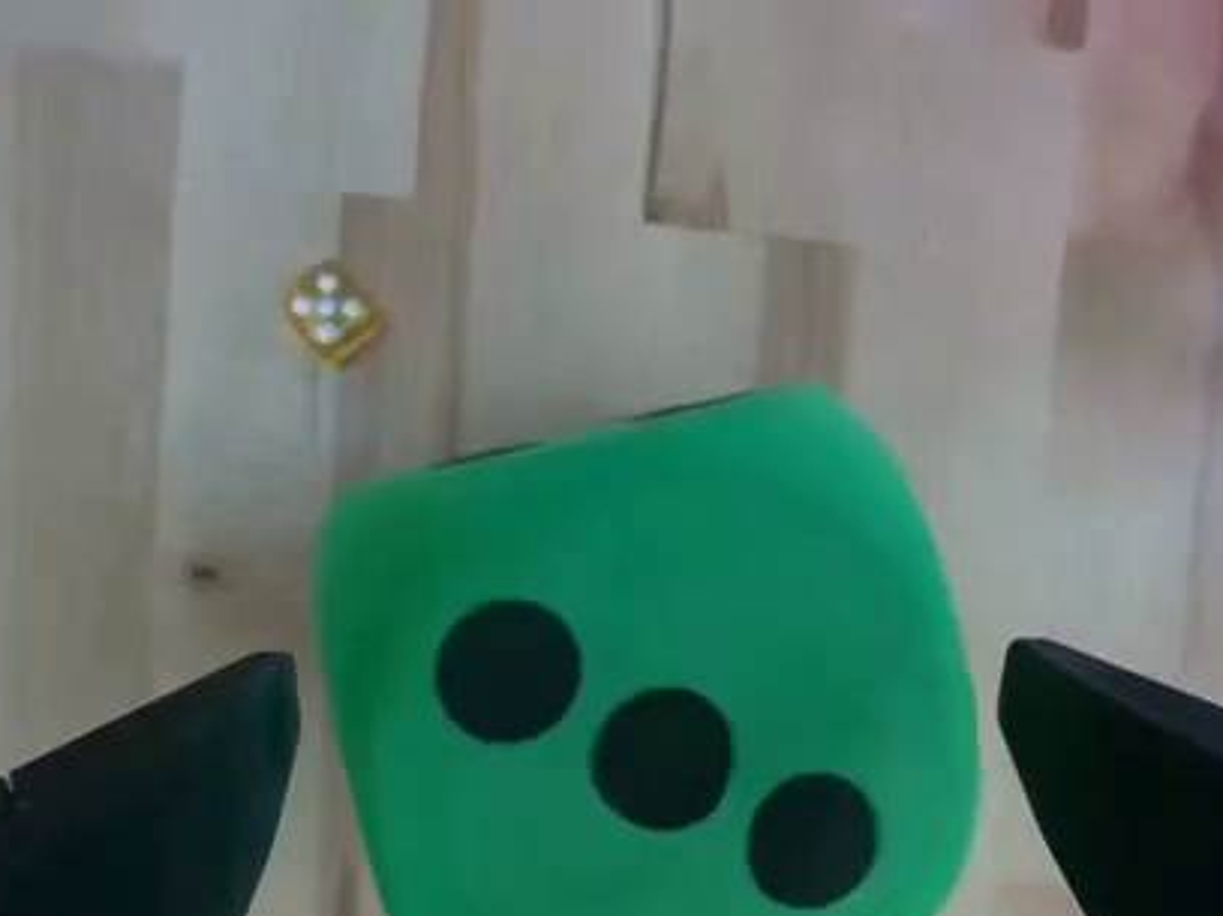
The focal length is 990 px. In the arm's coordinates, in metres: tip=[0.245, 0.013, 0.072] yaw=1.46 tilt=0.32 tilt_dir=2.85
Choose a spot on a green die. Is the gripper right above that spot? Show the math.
Green die: at (641, 632)
Where the gripper would land: (674, 697)
Error right in the image ≈ -0.003 m
Error up in the image ≈ 0.008 m
Image right, in the arm's axes = (cos(yaw), sin(yaw)) = (cos(1.46), sin(1.46)) = (0.111, 0.994)
Image up, in the arm's axes = (-sin(yaw), cos(yaw)) = (-0.994, 0.111)
Move = error right · image right + error up · image up = -0.003 · (0.111, 0.994) + 0.008 · (-0.994, 0.111) = (-0.008, -0.002) m
Target = tip + move = (0.245, 0.013) + (-0.008, -0.002) = (0.237, 0.011) m
Distance to move = √((-0.008)² + (-0.002)²) = 0.008 m
Lined up (within 0.02 m)? 0.008 < 0.02, so yes
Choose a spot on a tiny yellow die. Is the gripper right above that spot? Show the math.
Tiny yellow die: at (335, 319)
Where the gripper would land: (674, 697)
Error right in the image ≈ -0.051 m
Error up in the image ≈ 0.056 m
Image right, in the arm's axes = (cos(yaw), sin(yaw)) = (cos(1.46), sin(1.46)) = (0.111, 0.994)
Image up, in the arm's axes = (-sin(yaw), cos(yaw)) = (-0.994, 0.111)
Move = error right · image right + error up · image up = -0.051 · (0.111, 0.994) + 0.056 · (-0.994, 0.111) = (-0.061, -0.044) m
Target = tip + move = (0.245, 0.013) + (-0.061, -0.044) = (0.184, -0.031) m
Distance to move = √((-0.061)² + (-0.044)²) = 0.075 m
Lined up (within 0.02 m)? 0.075 ≥ 0.02, so no
